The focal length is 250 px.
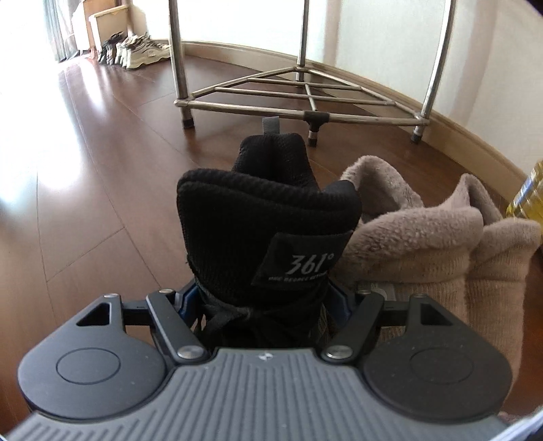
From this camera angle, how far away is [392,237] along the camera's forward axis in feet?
0.497

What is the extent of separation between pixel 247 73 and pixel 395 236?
76.0 centimetres

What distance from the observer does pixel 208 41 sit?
2.698 ft

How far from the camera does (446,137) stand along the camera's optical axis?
43.5cm

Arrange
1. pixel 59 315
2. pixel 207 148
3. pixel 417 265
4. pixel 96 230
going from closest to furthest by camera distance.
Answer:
pixel 417 265 → pixel 59 315 → pixel 96 230 → pixel 207 148

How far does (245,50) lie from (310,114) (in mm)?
554

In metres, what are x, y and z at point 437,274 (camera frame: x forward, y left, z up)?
(0.152, -0.125, -0.038)

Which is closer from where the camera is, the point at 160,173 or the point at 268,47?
the point at 160,173

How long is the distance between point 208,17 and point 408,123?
847 millimetres

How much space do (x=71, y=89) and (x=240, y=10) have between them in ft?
2.709

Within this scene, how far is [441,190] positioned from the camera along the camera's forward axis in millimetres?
373

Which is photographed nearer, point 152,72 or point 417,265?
point 417,265

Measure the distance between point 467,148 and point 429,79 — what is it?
0.559 ft

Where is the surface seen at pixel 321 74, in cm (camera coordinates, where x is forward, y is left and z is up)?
(57.2, -14.4, 38.2)

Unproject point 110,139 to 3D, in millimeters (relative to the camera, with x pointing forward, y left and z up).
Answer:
(457, 335, 177)

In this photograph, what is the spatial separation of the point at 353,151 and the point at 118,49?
49.77 inches

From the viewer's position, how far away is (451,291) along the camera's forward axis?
155mm

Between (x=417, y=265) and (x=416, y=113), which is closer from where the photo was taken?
(x=417, y=265)

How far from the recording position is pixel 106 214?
1.049 ft

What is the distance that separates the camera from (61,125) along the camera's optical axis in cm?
54.0

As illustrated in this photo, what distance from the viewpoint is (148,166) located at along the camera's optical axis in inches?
15.31

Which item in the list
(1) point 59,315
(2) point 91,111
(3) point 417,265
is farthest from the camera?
(2) point 91,111

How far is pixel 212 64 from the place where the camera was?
799 millimetres
